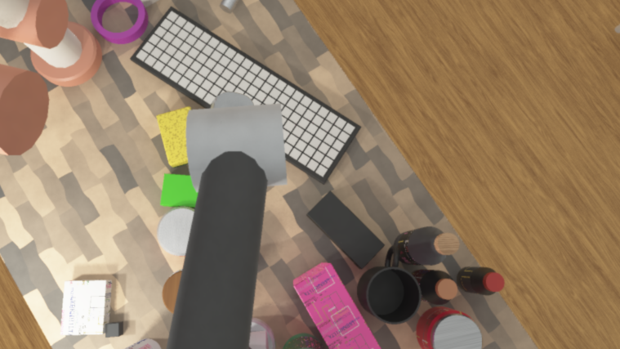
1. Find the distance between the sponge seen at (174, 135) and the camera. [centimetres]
89.7
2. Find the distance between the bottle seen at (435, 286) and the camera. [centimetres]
75.7
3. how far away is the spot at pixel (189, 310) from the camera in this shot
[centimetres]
32.6
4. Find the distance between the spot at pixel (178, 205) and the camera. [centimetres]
88.2
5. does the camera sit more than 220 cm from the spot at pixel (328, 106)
nope
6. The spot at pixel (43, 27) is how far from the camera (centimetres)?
75.6
